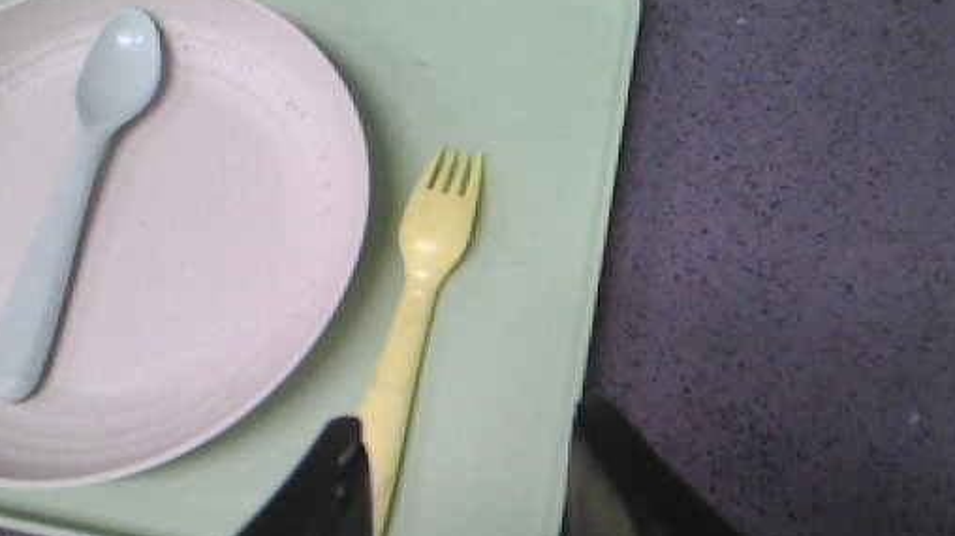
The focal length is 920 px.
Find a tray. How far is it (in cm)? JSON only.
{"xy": [472, 38], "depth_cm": 37.9}
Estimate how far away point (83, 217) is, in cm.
35.4
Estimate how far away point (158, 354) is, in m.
0.331
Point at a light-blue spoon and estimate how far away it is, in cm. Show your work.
Location: (121, 72)
Endpoints: (10, 402), (143, 12)
Apparent size = sqrt((143 - 10)**2 + (402 - 12)**2) = 412 px
True size ~ 15.9 cm
Depth = focal length * true size / apparent size = 920 * 15.9 / 412 = 35.5 cm
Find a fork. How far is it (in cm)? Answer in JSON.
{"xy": [438, 213], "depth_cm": 34.2}
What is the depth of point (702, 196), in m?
0.346
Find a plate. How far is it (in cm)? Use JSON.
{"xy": [226, 228], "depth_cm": 35.0}
